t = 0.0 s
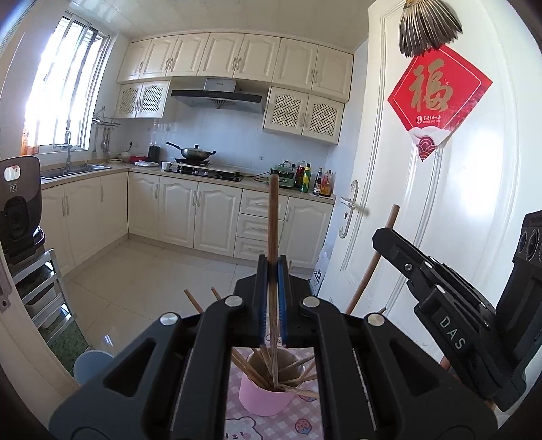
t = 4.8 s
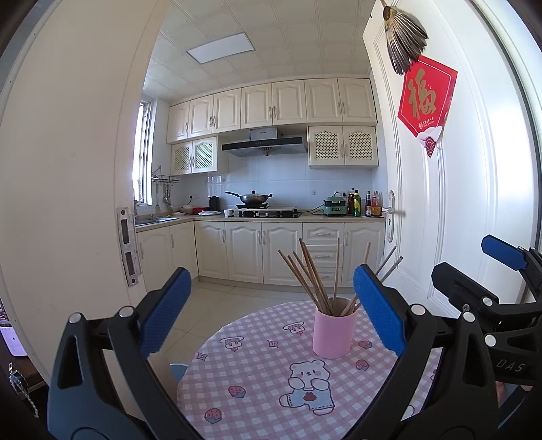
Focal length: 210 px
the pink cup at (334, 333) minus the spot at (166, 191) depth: -218 centimetres
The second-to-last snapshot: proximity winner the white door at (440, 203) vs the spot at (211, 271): the white door at (440, 203)
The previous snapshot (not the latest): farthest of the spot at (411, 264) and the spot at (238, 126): the spot at (238, 126)
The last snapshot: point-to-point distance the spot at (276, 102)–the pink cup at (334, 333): 224 centimetres
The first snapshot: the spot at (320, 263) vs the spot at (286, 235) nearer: the spot at (320, 263)
